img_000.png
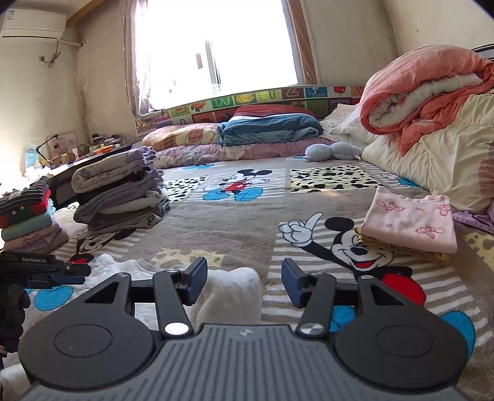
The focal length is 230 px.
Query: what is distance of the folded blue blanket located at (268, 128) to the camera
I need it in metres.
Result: 1.20 m
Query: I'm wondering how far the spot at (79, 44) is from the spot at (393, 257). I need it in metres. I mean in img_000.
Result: 3.03 m
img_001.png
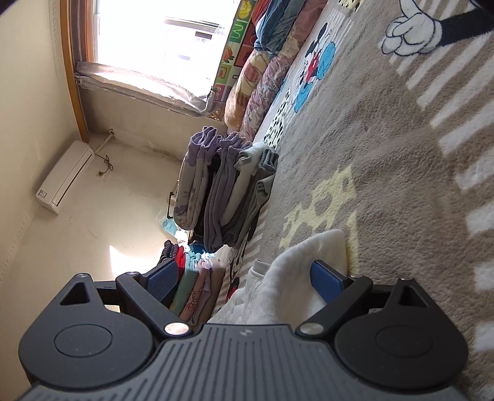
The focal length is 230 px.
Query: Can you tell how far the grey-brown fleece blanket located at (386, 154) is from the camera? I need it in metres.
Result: 0.13 m
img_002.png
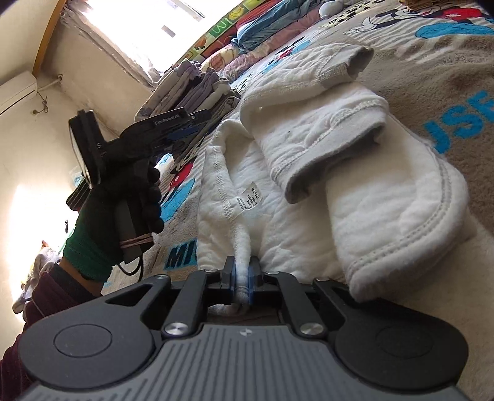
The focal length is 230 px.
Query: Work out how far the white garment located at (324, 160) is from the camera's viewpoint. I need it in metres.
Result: 0.10 m
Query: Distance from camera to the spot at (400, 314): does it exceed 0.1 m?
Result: No
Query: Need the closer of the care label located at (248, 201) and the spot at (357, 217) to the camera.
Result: The spot at (357, 217)
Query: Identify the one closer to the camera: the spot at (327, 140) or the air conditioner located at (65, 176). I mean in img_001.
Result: The spot at (327, 140)
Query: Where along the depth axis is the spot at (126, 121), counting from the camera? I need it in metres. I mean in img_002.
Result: 2.05 m
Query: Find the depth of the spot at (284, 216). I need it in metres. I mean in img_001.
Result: 0.31 m
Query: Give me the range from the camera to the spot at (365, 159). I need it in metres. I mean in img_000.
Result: 0.82 m
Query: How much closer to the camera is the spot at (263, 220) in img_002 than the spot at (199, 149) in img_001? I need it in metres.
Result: 0.34 m
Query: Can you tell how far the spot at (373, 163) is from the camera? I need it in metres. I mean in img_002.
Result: 0.08 m
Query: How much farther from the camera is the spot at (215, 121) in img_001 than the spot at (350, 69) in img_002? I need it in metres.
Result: 1.80 m
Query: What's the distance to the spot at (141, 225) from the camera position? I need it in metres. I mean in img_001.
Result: 2.03 m
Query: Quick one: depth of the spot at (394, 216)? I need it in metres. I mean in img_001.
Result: 0.11 m
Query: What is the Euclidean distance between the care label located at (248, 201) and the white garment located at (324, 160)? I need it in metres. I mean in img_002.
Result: 0.07 m
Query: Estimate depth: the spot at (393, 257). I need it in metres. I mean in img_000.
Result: 0.30 m
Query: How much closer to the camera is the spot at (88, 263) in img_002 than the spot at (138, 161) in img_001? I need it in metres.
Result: 2.14 m
